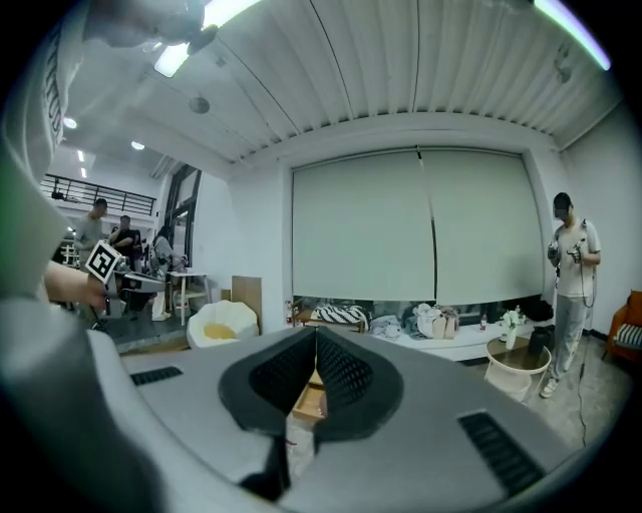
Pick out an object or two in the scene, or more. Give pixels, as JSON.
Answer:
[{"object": "drawer", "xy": [309, 402]}]

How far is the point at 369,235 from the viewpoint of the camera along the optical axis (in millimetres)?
1661

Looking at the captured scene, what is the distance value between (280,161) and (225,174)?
1.058m

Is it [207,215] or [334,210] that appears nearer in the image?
[334,210]

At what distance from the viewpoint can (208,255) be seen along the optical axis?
97.30 inches

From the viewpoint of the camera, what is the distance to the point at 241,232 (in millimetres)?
2136

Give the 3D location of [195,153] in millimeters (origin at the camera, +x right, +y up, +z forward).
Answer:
(-1791, 1442, 1583)

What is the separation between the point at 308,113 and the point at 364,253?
5.827 feet

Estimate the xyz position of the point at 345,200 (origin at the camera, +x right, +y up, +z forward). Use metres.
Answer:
(0.315, 0.641, 1.774)

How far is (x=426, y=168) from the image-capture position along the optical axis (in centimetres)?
142.3

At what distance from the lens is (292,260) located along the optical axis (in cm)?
202.0

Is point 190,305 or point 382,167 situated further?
point 190,305

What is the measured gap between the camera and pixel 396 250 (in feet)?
5.078

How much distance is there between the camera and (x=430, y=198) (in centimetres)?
141.7

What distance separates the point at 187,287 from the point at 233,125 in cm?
262.4

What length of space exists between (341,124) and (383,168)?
752 mm

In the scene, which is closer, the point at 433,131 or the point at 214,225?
the point at 433,131

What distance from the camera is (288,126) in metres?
1.580
